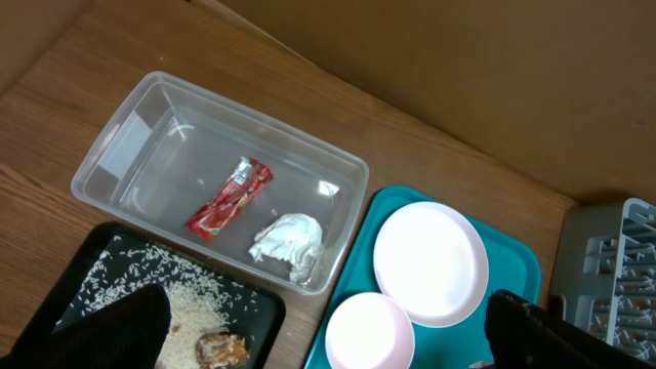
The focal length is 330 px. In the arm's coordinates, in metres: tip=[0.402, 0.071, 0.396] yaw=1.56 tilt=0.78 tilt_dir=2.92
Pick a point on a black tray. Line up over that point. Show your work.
Black tray: pixel (256, 311)
Spot straight below the gripper: (269, 292)
Gap right in the picture ≈ -0.015 m
Gap up in the picture ≈ -0.025 m
Picture right, in the arm's axes = (cos(yaw), sin(yaw)) = (cos(1.56), sin(1.56)) = (0.011, 1.000)
Picture up, in the arm's axes = (-sin(yaw), cos(yaw)) = (-1.000, 0.011)
Move = gap right × picture right + gap up × picture up = -0.015 × (0.011, 1.000) + (-0.025) × (-1.000, 0.011) = (0.025, -0.015) m
New position = tip + move = (0.402, 0.071) + (0.025, -0.015) = (0.427, 0.056) m
Length of the move = √(0.025² + (-0.015)²) = 0.029 m
Already lined up (within 0.02 m)? 0.029 ≥ 0.02, so no
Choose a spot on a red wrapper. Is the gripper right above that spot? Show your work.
Red wrapper: pixel (251, 175)
Spot straight below the gripper: (269, 292)
Gap right in the picture ≈ -0.036 m
Gap up in the picture ≈ 0.161 m
Picture right, in the arm's axes = (cos(yaw), sin(yaw)) = (cos(1.56), sin(1.56)) = (0.011, 1.000)
Picture up, in the arm's axes = (-sin(yaw), cos(yaw)) = (-1.000, 0.011)
Move = gap right × picture right + gap up × picture up = -0.036 × (0.011, 1.000) + 0.161 × (-1.000, 0.011) = (-0.161, -0.034) m
New position = tip + move = (0.402, 0.071) + (-0.161, -0.034) = (0.241, 0.037) m
Length of the move = √((-0.161)² + (-0.034)²) = 0.165 m
Lined up (within 0.02 m)? 0.165 ≥ 0.02, so no
